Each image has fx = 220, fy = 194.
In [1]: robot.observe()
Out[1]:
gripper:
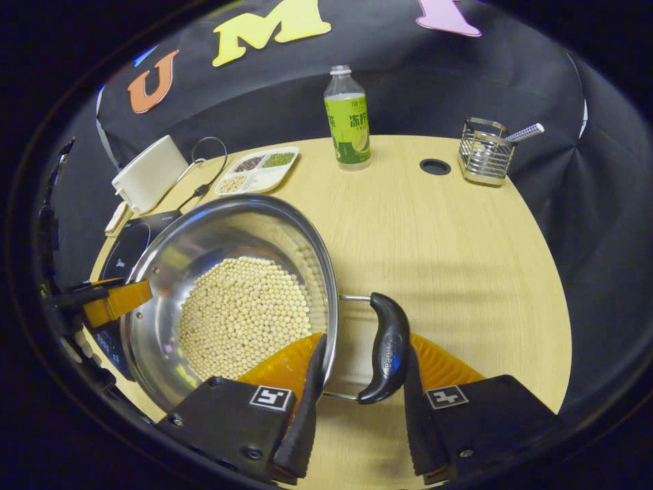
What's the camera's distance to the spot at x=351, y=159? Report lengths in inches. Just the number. 13.4
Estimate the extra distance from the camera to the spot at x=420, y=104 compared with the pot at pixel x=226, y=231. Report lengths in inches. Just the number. 7.0
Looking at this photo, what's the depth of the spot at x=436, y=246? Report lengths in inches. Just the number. 9.0
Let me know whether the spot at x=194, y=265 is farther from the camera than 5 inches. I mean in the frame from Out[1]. Yes
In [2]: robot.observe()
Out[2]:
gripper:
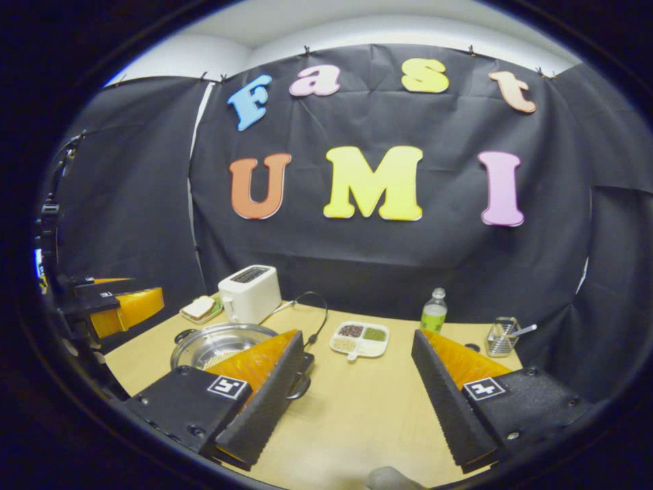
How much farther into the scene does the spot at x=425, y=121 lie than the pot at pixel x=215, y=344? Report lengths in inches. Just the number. 7.7
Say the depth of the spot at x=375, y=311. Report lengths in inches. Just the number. 31.5
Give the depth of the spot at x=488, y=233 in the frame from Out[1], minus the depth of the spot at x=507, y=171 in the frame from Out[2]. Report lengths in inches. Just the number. -11.9
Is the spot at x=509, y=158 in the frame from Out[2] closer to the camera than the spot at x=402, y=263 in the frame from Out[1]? No
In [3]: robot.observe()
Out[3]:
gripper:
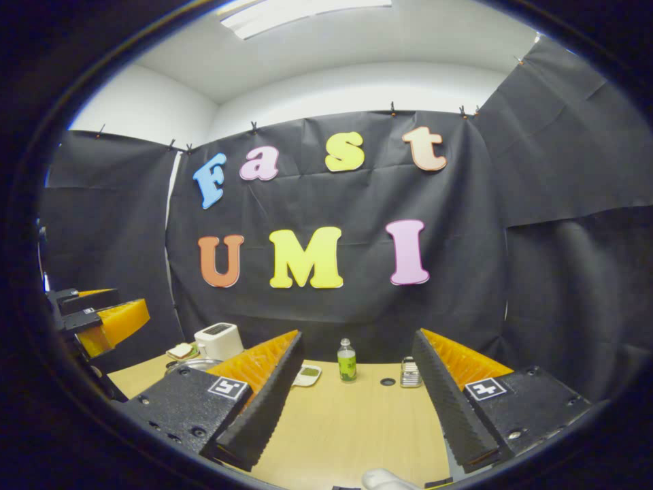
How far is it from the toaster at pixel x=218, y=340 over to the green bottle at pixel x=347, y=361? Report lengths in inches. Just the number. 20.7
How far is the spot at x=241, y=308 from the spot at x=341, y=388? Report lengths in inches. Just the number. 26.1
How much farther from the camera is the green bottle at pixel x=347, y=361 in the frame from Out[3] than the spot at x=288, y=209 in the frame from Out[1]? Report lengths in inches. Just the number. 17.0
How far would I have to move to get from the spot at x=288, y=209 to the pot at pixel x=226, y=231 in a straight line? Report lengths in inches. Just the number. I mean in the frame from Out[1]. 4.1
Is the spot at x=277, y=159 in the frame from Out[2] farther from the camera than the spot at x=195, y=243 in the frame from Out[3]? No
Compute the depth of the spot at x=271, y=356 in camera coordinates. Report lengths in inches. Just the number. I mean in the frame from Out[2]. 4.4
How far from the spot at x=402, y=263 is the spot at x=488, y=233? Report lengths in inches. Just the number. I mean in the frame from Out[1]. 5.1
